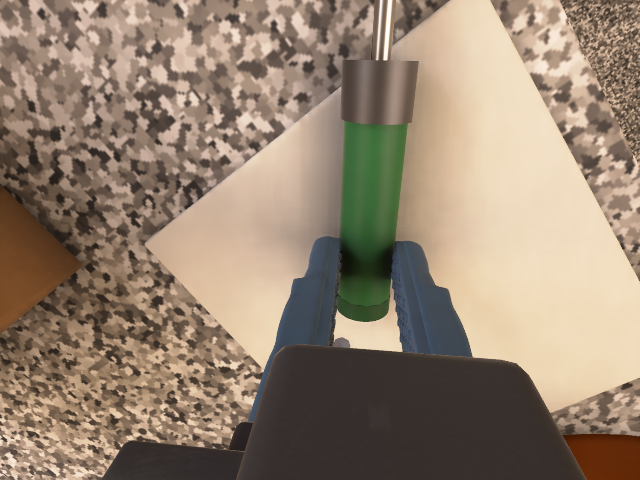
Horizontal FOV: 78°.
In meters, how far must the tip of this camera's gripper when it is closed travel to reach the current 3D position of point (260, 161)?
0.062

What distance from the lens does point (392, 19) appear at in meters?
0.131

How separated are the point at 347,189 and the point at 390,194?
16 mm

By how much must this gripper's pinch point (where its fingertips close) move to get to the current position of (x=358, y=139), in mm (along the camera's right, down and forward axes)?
(-6, -43, -26)

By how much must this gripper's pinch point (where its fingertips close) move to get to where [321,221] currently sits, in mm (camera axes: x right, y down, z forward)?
(-19, -16, 12)

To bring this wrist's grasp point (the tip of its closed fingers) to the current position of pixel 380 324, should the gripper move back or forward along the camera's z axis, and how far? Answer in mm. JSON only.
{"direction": "forward", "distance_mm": 31}

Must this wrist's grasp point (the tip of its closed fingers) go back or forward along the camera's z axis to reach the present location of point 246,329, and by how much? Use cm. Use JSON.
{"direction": "forward", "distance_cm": 4.0}

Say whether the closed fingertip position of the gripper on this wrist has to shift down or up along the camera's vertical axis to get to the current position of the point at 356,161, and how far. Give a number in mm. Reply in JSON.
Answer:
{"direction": "up", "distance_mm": 36}

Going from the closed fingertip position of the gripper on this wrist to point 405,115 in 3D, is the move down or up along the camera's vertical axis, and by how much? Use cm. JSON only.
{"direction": "up", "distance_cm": 5.0}

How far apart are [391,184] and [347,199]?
1.8 cm

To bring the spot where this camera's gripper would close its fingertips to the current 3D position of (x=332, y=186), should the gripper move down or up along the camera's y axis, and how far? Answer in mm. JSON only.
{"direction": "up", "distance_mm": 31}

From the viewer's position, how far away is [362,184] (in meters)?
0.146

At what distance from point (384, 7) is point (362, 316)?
0.116 m

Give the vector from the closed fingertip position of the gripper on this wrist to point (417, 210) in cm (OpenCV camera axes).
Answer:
(2.3, -2.0, 0.6)

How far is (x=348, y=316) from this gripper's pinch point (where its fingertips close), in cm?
2.8

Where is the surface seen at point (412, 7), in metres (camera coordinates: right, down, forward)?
(0.034, -0.086, 0.146)

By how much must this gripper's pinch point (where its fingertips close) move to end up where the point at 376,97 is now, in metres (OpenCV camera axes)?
(-0.001, -0.055, -0.036)

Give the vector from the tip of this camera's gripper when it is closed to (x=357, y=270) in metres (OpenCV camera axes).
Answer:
(-0.004, 0.005, -0.006)

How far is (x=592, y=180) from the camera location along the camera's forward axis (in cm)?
16.4

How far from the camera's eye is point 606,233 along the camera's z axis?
169 millimetres
